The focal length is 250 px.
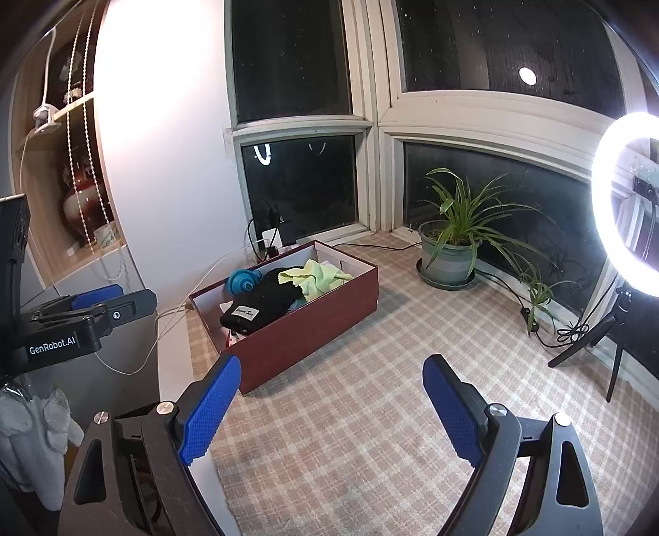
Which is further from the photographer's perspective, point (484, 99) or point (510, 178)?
point (510, 178)

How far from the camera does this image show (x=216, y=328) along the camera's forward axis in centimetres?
45.6

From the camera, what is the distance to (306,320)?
1.253 feet

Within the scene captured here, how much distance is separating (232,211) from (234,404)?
434mm

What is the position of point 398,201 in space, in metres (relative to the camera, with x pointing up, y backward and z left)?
(0.270, -0.766, -0.221)

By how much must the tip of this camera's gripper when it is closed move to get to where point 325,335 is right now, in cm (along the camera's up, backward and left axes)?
(-4.9, -29.7, 0.9)

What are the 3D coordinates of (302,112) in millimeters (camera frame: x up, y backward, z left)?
(471, -574, 77)

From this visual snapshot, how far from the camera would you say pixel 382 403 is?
1.083ft

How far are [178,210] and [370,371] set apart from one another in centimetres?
52.0

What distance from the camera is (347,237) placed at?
2.658 ft

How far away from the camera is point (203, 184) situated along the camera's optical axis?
0.49 meters

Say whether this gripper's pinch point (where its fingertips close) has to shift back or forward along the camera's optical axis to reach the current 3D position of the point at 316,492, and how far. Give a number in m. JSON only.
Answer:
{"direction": "forward", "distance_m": 0.097}

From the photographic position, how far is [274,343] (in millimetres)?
355

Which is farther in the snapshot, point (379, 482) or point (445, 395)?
point (379, 482)

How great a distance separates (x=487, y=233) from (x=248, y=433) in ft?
1.90

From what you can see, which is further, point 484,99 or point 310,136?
point 310,136

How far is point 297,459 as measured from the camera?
0.873ft

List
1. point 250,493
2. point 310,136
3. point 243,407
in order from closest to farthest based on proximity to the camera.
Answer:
point 250,493 → point 243,407 → point 310,136

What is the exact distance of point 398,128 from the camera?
0.59 metres

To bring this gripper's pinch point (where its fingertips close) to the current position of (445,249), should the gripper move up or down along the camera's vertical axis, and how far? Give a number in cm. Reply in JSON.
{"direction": "up", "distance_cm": 11.1}

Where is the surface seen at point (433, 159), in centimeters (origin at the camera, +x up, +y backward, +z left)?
(34.9, -60.1, -28.6)

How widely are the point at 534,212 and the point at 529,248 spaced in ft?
0.28

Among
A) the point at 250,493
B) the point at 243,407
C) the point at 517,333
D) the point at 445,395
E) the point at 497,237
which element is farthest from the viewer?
the point at 497,237

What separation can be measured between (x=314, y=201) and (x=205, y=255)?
1.156 ft

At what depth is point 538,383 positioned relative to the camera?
296 millimetres

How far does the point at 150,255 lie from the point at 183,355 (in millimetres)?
256

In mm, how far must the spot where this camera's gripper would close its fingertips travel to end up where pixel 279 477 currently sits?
239
